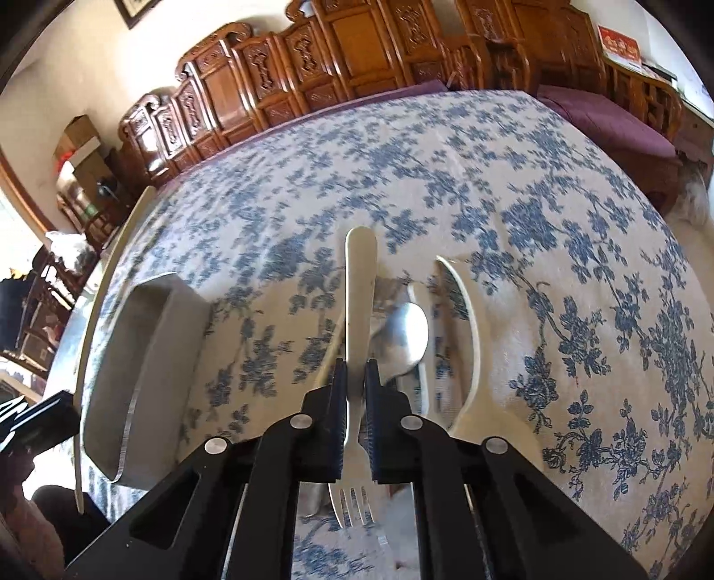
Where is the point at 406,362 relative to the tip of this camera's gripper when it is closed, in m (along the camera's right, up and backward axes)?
(0.028, 0.001, -0.026)

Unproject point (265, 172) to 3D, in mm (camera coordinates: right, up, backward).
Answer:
(-156, 224, -423)

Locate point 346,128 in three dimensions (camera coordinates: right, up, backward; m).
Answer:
(-0.017, 0.319, -0.436)

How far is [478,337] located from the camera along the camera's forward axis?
0.507 ft

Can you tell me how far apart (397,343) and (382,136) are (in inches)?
13.81

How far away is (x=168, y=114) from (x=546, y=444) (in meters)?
1.925

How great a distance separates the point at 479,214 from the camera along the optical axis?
0.712 feet

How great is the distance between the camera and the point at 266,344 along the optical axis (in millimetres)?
209

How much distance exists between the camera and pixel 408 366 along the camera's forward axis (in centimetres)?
15.4

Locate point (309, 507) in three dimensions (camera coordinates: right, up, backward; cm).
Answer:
(-2.7, -12.4, -12.9)

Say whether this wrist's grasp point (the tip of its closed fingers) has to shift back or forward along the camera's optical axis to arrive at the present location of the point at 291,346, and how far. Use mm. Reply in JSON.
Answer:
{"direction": "forward", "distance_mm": 72}

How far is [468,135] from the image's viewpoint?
1.004 ft

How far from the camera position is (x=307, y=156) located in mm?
402

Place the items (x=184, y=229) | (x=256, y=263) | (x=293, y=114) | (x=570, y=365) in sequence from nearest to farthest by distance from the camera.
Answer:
(x=570, y=365), (x=256, y=263), (x=184, y=229), (x=293, y=114)

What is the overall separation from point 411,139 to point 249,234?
257 mm

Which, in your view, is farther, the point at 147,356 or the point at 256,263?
the point at 256,263

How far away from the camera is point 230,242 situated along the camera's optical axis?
0.320 meters

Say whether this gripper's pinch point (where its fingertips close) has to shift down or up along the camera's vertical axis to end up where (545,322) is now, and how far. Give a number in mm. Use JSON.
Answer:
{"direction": "up", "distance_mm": 22}

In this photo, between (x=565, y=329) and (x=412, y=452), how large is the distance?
0.142 meters

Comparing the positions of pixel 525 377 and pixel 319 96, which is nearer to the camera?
pixel 525 377

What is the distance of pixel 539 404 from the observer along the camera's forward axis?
124mm

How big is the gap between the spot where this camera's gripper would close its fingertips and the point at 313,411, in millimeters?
44

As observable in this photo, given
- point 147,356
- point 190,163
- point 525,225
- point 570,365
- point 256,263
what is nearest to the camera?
point 570,365

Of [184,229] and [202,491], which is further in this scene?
[184,229]

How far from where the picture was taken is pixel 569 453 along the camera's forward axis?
0.329ft

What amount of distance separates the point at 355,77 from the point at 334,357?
121.6 centimetres

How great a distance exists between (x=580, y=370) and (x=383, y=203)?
228 millimetres
